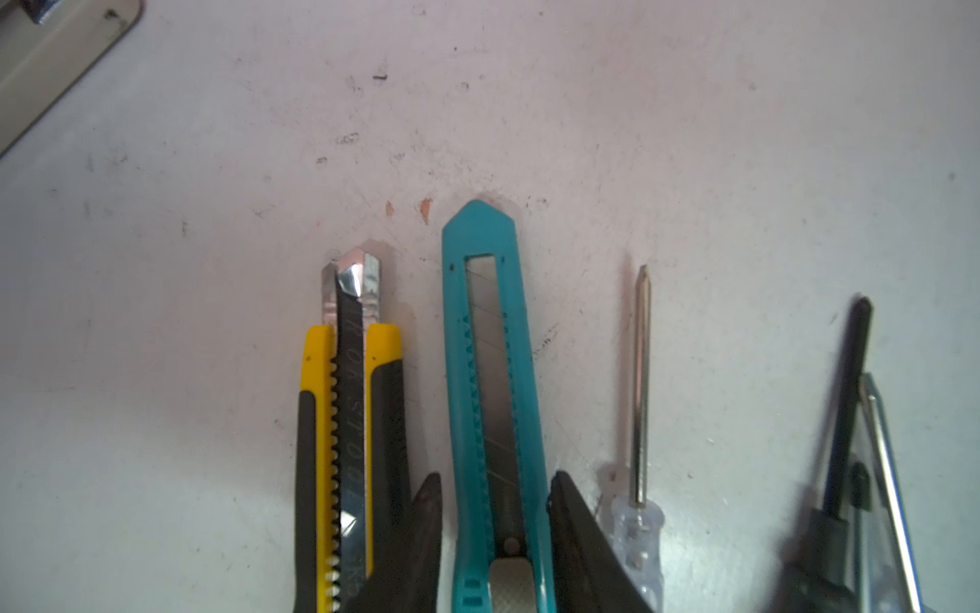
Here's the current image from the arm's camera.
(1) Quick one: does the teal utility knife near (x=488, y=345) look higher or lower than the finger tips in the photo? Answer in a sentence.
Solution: The teal utility knife near (x=488, y=345) is higher in the photo.
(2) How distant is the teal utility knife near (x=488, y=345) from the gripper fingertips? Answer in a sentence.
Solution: Distance from the claw tips to the teal utility knife near (x=488, y=345) is estimated at 43 mm.
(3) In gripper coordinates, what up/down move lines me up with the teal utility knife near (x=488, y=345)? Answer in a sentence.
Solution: For the arm to point straight at the teal utility knife near (x=488, y=345), its up/down shift in the gripper's frame is 23 mm up.
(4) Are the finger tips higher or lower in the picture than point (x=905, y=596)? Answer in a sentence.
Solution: The finger tips are higher in the picture.
